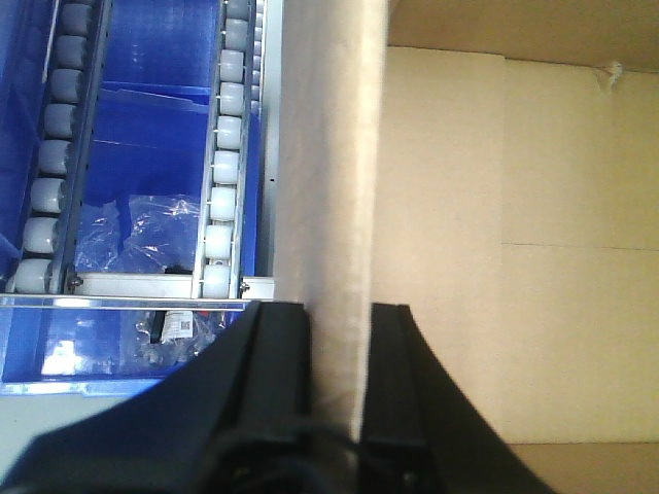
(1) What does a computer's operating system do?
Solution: It manages the computer's hardware and lets other programs run on it.
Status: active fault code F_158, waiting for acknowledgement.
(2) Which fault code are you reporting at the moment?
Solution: The active fault code is F_158.
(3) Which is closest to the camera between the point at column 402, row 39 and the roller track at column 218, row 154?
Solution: point at column 402, row 39
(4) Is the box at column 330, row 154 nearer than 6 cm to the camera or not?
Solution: No.
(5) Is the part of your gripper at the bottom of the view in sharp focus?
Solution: No, the dark gripper at the bottom is blurry.
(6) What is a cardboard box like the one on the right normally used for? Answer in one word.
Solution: Packaging
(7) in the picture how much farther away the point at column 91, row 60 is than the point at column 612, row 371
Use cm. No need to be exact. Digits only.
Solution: 17
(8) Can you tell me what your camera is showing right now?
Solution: My view shows an open, empty-looking cardboard box on the right, with metal tracks of pale rollers above blue bins holding clear plastic packaging on the left, and a dark gripper at the bottom.
